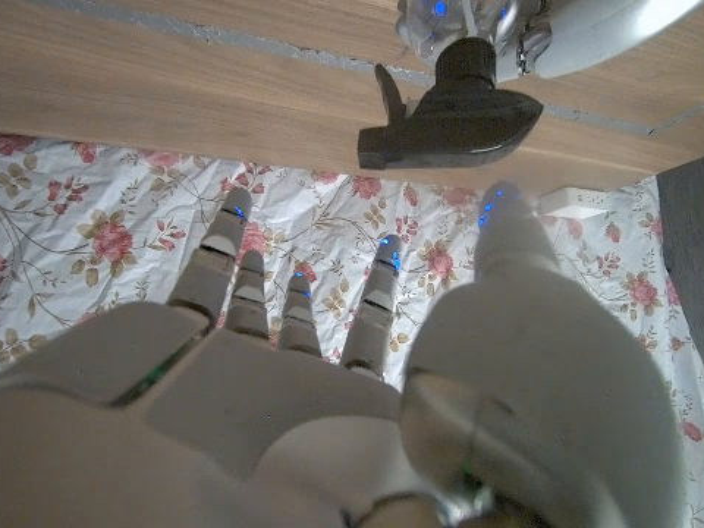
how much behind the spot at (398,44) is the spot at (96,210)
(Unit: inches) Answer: 5.5
